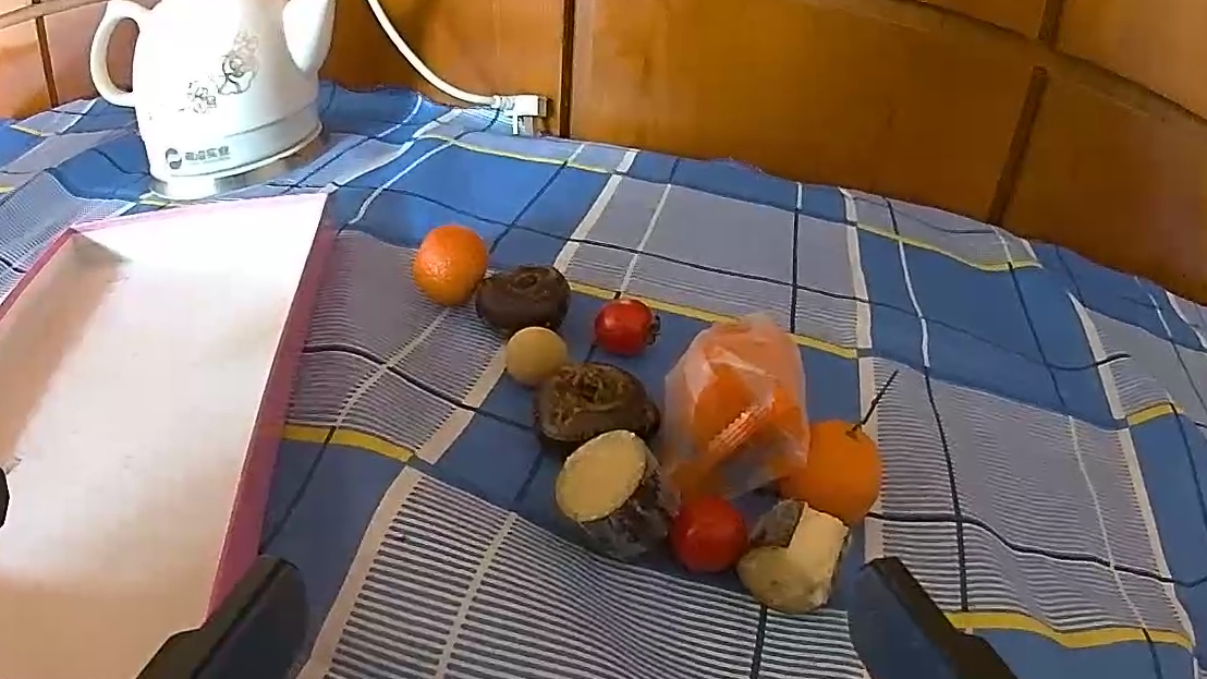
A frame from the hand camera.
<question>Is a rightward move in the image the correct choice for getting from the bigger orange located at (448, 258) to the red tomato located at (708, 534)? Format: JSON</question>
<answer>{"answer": "yes"}</answer>
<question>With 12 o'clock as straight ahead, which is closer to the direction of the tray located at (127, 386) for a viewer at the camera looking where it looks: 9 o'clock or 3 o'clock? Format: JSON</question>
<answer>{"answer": "9 o'clock"}</answer>
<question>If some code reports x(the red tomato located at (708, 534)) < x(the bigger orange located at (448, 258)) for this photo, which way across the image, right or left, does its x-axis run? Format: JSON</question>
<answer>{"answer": "left"}</answer>
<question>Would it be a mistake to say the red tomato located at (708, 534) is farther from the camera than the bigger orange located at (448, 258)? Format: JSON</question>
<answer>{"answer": "yes"}</answer>
